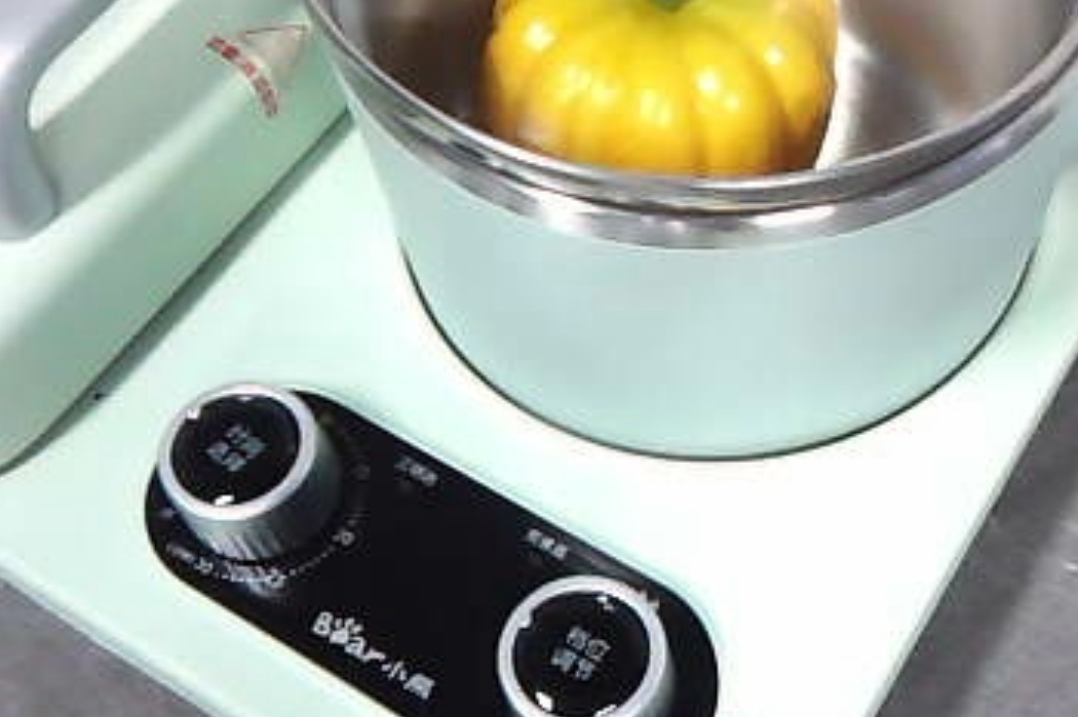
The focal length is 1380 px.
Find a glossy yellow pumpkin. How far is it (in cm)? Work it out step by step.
Position in the image: (663, 35)
Opposite edges: (497, 16), (832, 46)
Size in pixels = sqrt((832 - 497)**2 + (46 - 16)**2) = 336 px
Physical size ~ 7.2 cm
Depth = focal length * physical size / size in pixels = 1380 * 7.2 / 336 = 29.6 cm
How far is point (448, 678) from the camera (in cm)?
28.1
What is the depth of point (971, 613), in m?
0.345
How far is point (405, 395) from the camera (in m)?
0.315
